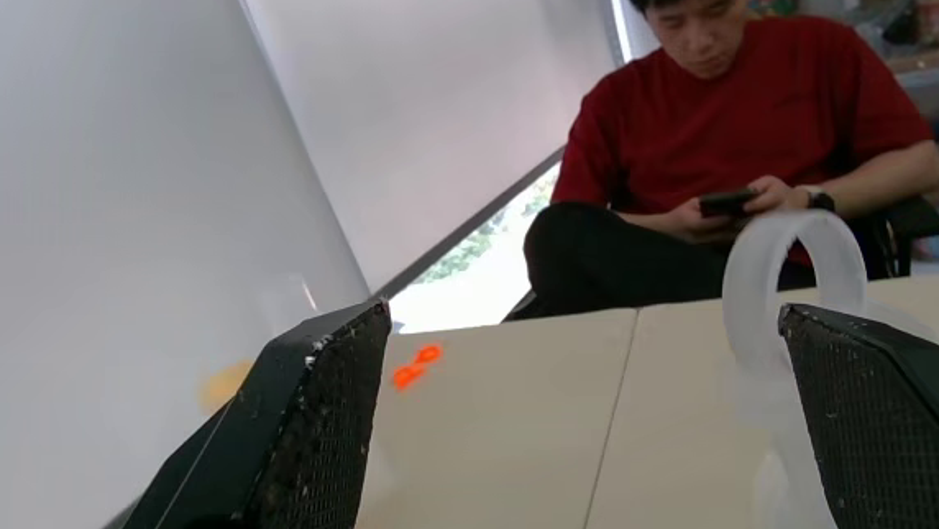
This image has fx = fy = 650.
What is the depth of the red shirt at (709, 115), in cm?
103.5
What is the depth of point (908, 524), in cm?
7.1
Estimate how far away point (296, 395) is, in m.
0.07
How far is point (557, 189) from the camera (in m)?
1.17
